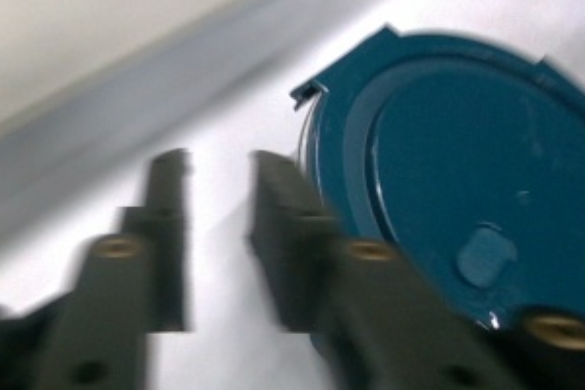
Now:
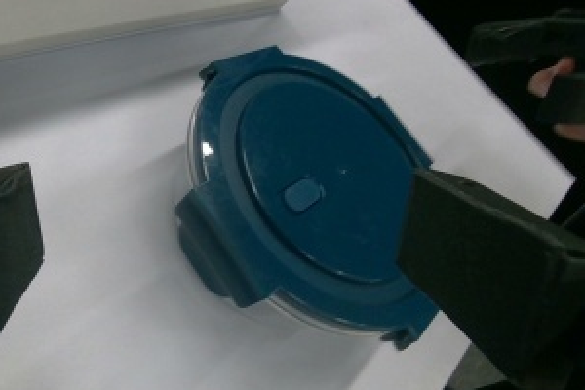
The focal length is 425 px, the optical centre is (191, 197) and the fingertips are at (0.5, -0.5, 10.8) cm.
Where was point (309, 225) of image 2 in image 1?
[503, 302]
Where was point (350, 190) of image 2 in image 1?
[541, 225]
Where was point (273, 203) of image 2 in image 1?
[446, 282]
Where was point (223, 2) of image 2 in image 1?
out of view
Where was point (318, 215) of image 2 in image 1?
[512, 283]
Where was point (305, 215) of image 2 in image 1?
[494, 291]
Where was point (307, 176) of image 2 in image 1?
[480, 223]
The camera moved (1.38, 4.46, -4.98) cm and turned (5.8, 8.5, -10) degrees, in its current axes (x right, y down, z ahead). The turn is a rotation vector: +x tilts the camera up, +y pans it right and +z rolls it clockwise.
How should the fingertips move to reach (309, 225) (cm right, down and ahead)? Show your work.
Same point in image 1: (503, 302)
Lens distortion: small
Without the rotation = (503, 302) rotated by (-5.8, -8.5, 10) degrees = (399, 383)
Disparity in y = 383 - 225 = 158 px
Pixels from centre = 383 - 197 = 186 px
Depth = (focal length * move down - pixels from centre * move ahead) / disparity = (425 * 4.46 - 186 * (-4.98)) / 158 = (1895.5 - (-926.28)) / 158 = 2821.78 / 158 = 17.9 cm
Right of the camera = (x - centre x) * depth / focal length = (309 - 191) * 17.9 / 425 = 5.0 cm
Down from the camera = (y - centre y) * depth / focal length = (225 - 197) * 17.9 / 425 = 1.2 cm
Offset = (right, down, depth) - fingertips = (5.0, 1.2, 17.9) - (0.5, -0.5, 10.8) = (4.5, 1.7, 7.1) cm
Between the fingers? no
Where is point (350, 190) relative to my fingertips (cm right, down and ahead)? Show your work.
Same point in image 1: (541, 225)
Lens distortion: small
Without the rotation = (541, 225) rotated by (-5.8, -8.5, 10) degrees = (439, 314)
Disparity in y = 314 - 190 = 124 px
Pixels from centre = 314 - 197 = 117 px
Depth = (focal length * move down - pixels from centre * move ahead) / disparity = (425 * 4.46 - 117 * (-4.98)) / 124 = (1895.5 - (-582.66)) / 124 = 2478.16 / 124 = 20.0 cm
Right of the camera = (x - centre x) * depth / focal length = (350 - 191) * 20.0 / 425 = 7.5 cm
Down from the camera = (y - centre y) * depth / focal length = (190 - 197) * 20.0 / 425 = -0.3 cm
Offset = (right, down, depth) - fingertips = (7.5, -0.3, 20.0) - (0.5, -0.5, 10.8) = (7.0, 0.2, 9.2) cm
Between the fingers? no
